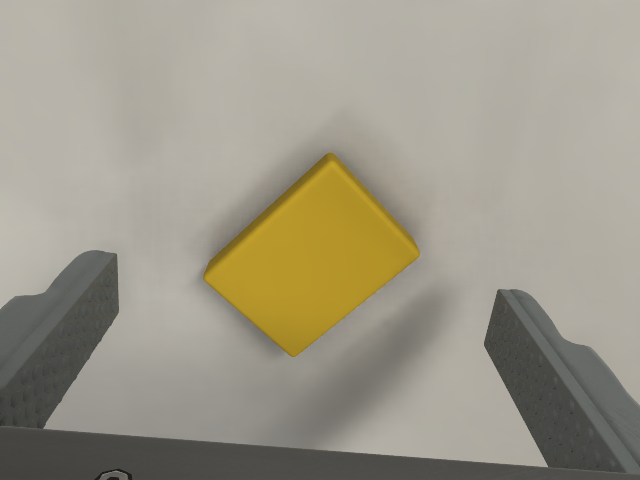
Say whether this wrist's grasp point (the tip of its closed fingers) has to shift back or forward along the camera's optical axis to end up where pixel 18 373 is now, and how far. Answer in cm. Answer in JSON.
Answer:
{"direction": "back", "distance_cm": 5.9}

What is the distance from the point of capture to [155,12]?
0.16 metres

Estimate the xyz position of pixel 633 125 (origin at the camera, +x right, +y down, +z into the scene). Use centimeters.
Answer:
(10.3, -3.8, 18.0)

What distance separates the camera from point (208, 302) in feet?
0.66

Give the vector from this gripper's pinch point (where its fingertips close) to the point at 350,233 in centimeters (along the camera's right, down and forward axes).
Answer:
(1.4, -2.0, 1.4)

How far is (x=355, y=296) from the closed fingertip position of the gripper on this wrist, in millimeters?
28

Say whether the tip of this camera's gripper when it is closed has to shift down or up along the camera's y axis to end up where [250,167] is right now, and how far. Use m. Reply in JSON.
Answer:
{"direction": "up", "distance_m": 0.042}

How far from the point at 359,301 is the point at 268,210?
4.4cm

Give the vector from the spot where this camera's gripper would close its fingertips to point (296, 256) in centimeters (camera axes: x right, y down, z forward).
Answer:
(-0.4, -1.3, 1.7)

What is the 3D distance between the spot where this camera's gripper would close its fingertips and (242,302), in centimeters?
3.3

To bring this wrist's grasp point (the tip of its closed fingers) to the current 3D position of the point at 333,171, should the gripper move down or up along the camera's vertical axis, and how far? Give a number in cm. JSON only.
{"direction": "up", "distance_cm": 3.9}

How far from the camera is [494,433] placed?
0.749 feet

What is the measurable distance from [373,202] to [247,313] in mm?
58

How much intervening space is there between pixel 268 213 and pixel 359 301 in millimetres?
43

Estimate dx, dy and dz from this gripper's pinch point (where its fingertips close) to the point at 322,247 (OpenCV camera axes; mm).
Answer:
(4, -15, 16)

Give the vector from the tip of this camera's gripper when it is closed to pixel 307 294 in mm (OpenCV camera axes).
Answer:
(-1, 1, 23)

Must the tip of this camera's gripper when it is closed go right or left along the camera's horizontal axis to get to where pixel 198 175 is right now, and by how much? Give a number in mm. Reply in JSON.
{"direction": "left", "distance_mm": 37}

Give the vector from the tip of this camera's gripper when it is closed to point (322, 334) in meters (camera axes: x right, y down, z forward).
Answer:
(0.005, 0.015, 0.030)

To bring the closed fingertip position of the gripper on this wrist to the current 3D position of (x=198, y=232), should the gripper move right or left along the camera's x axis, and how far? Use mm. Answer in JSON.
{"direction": "left", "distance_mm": 39}

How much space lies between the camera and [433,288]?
20.1cm
